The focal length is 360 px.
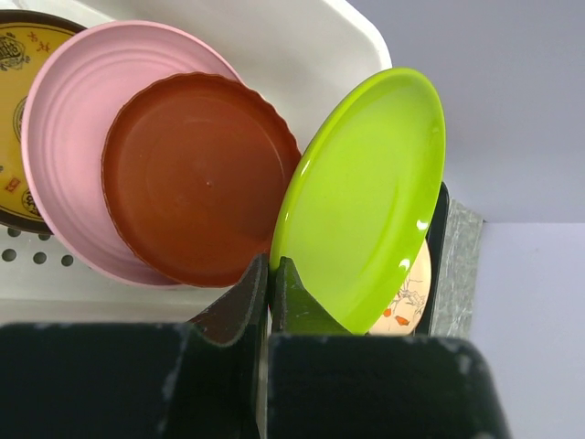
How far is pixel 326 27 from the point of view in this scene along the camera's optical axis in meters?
0.28

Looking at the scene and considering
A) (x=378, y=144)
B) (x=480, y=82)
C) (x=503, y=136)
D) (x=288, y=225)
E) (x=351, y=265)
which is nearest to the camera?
(x=288, y=225)

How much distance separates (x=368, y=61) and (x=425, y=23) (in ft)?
0.21

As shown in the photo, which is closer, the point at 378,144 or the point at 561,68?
the point at 378,144

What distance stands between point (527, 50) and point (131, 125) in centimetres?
34.3

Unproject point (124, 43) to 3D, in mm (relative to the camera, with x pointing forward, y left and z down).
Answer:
(251, 118, -127)

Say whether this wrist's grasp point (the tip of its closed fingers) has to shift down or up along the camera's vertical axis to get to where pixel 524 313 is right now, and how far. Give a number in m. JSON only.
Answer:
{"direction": "down", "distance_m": 0.180}

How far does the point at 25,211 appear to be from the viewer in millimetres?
244

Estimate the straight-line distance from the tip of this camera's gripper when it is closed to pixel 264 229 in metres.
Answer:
0.18

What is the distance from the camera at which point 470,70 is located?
0.36 m

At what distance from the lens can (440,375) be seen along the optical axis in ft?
0.10

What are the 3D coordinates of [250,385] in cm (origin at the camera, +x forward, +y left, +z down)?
(6.4, 0.7, 2.9)

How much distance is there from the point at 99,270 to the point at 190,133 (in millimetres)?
126

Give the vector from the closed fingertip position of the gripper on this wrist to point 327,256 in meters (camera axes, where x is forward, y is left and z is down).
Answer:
(0.043, -0.025, 0.001)

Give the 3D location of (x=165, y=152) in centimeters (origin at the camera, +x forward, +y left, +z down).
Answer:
(28.1, 9.9, -5.5)

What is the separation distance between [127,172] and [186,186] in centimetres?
4.7

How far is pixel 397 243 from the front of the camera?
0.24 metres

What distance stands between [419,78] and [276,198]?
194 millimetres

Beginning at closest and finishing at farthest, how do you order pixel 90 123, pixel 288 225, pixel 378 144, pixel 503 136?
pixel 288 225 < pixel 378 144 < pixel 90 123 < pixel 503 136

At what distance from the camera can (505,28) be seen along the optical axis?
11.65 inches

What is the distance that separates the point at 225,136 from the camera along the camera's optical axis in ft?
1.02

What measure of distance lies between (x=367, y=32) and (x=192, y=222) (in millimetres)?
210

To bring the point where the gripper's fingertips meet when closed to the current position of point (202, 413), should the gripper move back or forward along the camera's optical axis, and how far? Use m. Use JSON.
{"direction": "back", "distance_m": 0.103}

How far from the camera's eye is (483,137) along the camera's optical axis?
0.49 m

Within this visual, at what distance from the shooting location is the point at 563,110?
1.280 ft

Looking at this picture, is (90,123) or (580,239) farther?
(580,239)
